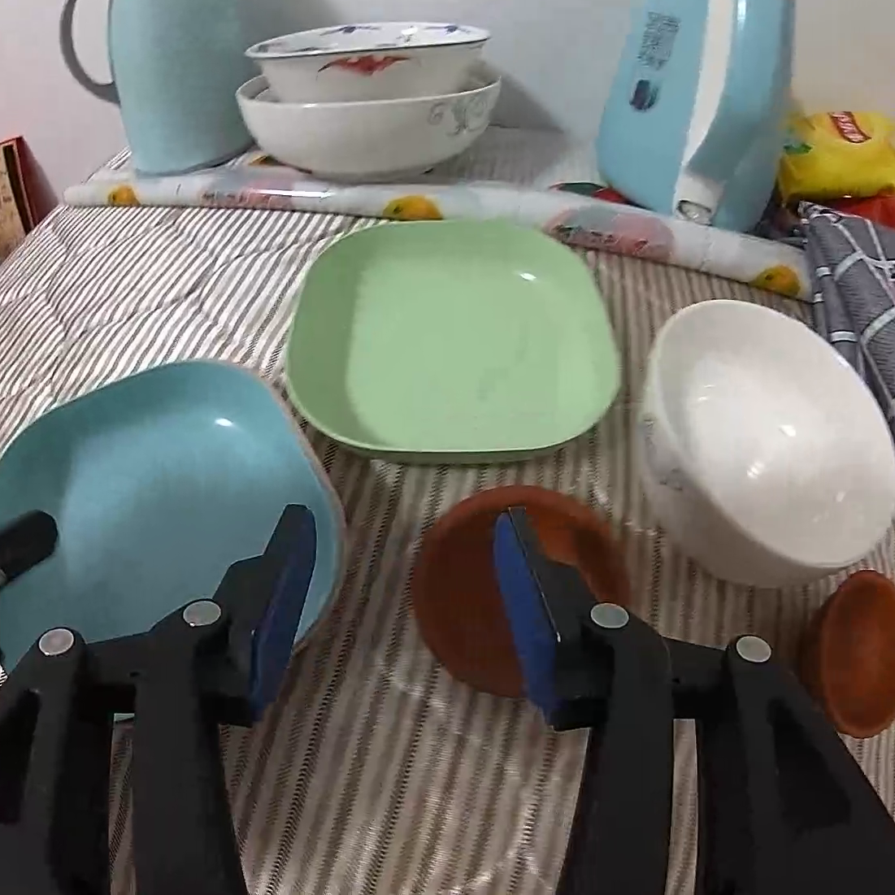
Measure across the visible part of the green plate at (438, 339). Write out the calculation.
Actual size: about 14.3 cm
Opposite edges: (288, 341), (614, 341)
Size in the image = 614 - 288 = 326 px
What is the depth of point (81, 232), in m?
0.34
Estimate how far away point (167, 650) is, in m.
0.07
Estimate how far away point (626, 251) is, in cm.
28.1
